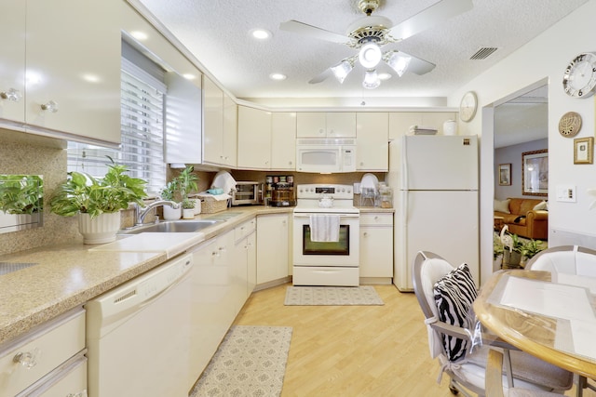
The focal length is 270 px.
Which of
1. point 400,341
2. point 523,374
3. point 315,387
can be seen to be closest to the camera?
point 523,374

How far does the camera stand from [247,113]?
3158 mm

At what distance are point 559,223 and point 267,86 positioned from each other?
303 centimetres

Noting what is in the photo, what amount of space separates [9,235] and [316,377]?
1.70 m

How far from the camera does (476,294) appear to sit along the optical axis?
129 cm

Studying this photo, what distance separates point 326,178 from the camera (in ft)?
12.0

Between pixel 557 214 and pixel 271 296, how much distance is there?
2544 mm

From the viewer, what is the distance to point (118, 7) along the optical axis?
1.28m

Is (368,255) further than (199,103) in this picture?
Yes

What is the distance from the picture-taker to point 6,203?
1055 mm

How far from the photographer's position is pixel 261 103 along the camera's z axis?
3.61 m

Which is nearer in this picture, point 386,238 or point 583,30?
point 583,30

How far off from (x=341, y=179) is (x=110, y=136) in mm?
2831

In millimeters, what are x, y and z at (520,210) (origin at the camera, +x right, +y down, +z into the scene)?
(5163, 281, 6172)

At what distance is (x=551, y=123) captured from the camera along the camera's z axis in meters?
2.02

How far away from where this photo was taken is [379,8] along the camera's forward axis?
5.91 feet

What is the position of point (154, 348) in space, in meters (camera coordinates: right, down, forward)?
(-0.56, 0.59, 1.04)

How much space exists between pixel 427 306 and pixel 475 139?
2408 mm

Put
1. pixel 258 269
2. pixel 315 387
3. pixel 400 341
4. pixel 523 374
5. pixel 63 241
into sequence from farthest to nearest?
pixel 258 269 → pixel 400 341 → pixel 315 387 → pixel 63 241 → pixel 523 374

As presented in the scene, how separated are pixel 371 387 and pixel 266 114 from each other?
290cm

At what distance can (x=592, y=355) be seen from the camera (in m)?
0.67

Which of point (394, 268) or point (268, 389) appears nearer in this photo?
point (268, 389)

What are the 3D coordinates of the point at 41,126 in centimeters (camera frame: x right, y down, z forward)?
(-88, -25, 91)
